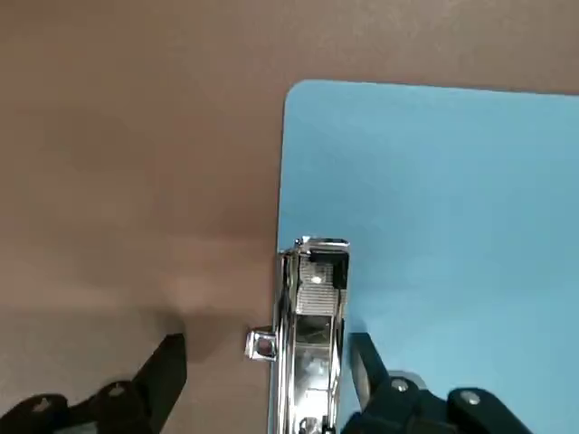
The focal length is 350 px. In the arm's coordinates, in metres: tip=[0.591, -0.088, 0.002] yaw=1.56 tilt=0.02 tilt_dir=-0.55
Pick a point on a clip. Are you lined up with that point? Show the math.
Clip: at (312, 340)
Going straight down, the gripper lands at: (271, 341)
Offset right in the image ≈ 0.018 m
Offset up in the image ≈ 0.005 m
Image right, in the arm's axes = (cos(yaw), sin(yaw)) = (cos(1.56), sin(1.56)) = (0.011, 1.000)
Image up, in the arm's axes = (-sin(yaw), cos(yaw)) = (-1.000, 0.011)
Move = offset right · image right + offset up · image up = 0.018 · (0.011, 1.000) + 0.005 · (-1.000, 0.011) = (-0.005, 0.018) m
Target = tip + move = (0.591, -0.088) + (-0.005, 0.018) = (0.586, -0.070) m
Length of the move = √((-0.005)² + 0.018²) = 0.019 m
Lined up (within 0.02 m)? 0.019 < 0.02, so yes
